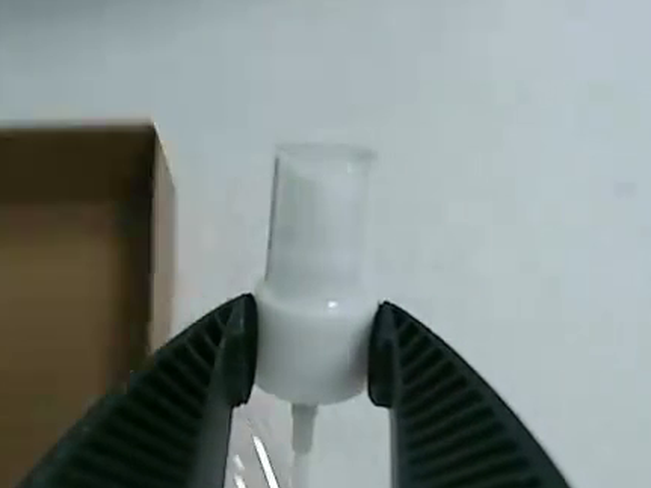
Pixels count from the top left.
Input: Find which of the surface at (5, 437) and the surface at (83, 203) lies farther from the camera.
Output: the surface at (83, 203)
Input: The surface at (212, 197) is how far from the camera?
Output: 35.5 centimeters
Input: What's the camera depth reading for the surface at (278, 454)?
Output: 28.6 centimeters
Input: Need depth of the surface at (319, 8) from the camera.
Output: 42.7 centimeters
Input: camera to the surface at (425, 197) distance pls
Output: 35.6 centimeters
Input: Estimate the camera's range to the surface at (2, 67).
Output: 39.1 centimeters
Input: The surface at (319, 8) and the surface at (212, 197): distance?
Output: 15.3 centimeters
